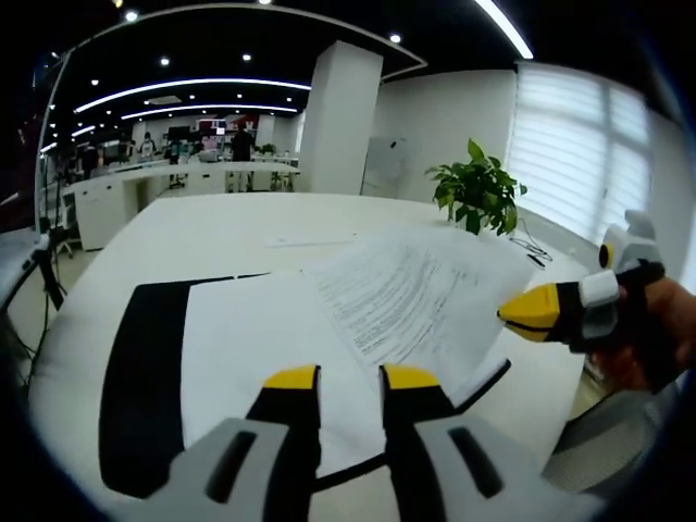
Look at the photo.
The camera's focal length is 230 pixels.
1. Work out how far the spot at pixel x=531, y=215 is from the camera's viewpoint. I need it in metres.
around 1.730 metres
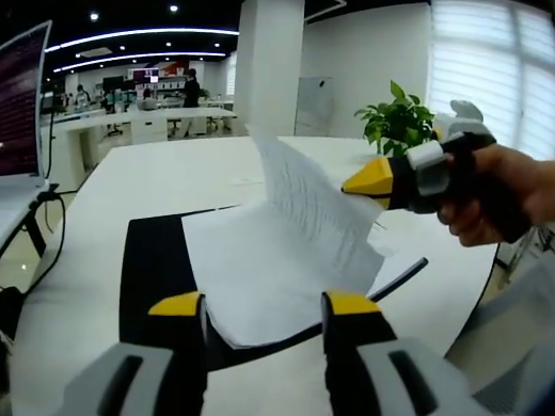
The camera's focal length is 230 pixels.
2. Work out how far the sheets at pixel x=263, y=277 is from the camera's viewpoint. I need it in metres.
around 0.297 metres
